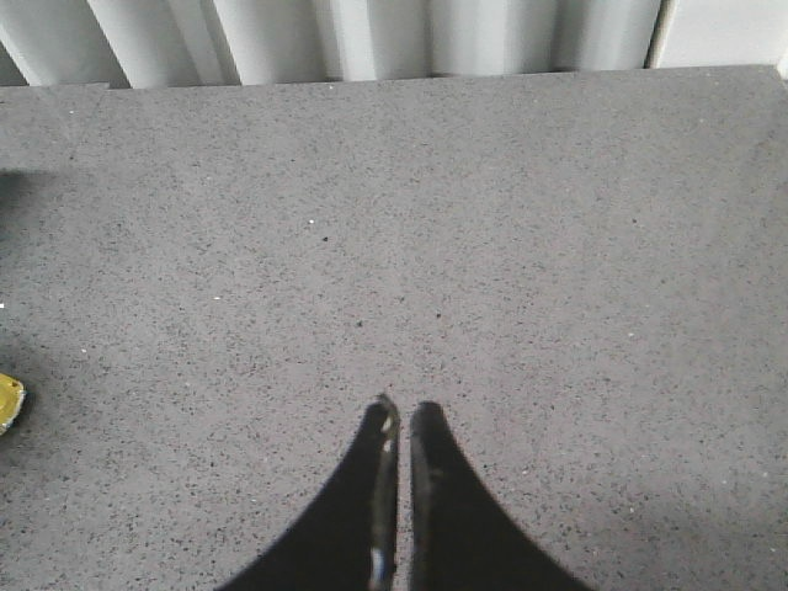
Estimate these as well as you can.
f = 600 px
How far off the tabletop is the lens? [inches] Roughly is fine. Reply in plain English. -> The camera is 15 inches above the tabletop.
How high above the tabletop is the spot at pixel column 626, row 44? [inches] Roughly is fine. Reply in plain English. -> Measured up from the tabletop, the spot at pixel column 626, row 44 is at 1 inch.
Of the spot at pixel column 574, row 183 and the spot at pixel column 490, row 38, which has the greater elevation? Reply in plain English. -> The one that's higher is the spot at pixel column 490, row 38.
